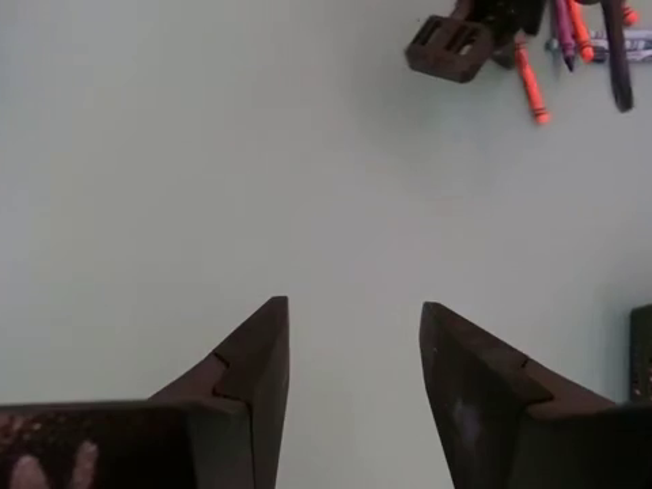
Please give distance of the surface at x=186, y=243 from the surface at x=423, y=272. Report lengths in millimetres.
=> 201 millimeters
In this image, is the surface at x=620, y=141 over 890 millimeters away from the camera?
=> No
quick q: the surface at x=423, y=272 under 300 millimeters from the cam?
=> No
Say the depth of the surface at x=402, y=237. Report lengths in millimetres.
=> 371 millimeters
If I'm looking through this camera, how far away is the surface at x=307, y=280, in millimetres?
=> 368 millimeters
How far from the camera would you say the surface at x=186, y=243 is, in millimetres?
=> 371 millimeters
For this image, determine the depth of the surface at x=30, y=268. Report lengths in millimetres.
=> 369 millimeters
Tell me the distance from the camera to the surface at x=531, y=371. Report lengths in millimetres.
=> 73 millimeters
